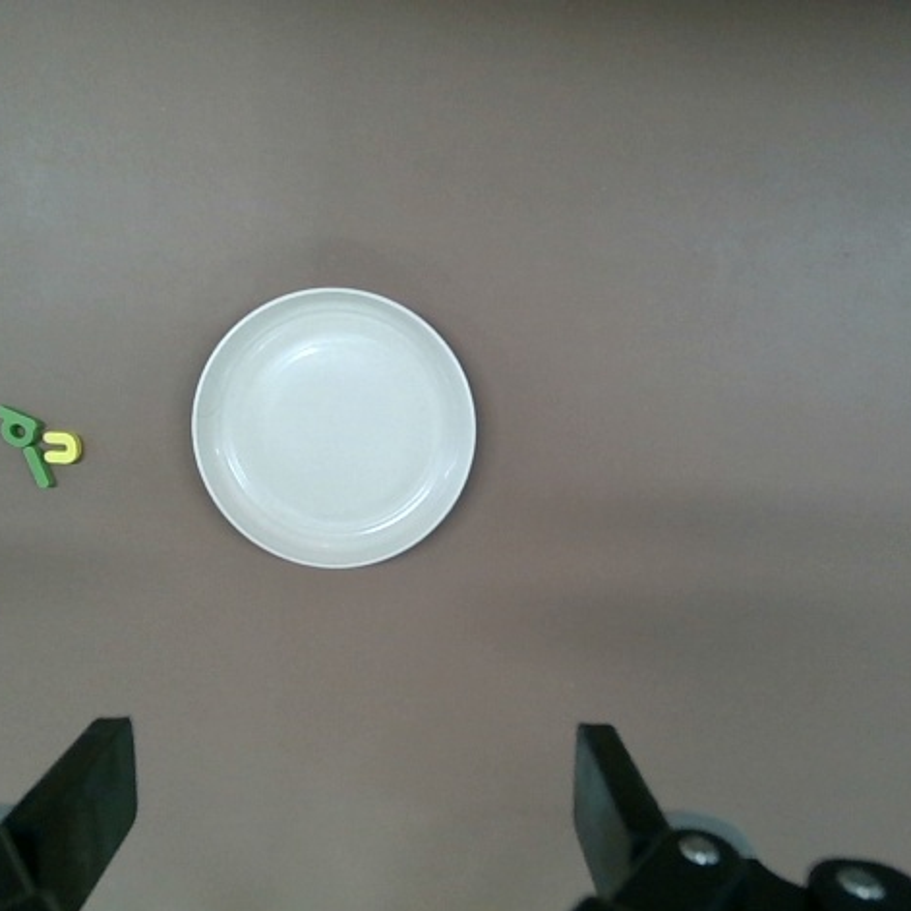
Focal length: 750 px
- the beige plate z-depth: 0.546 metres.
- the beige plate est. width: 0.199 metres.
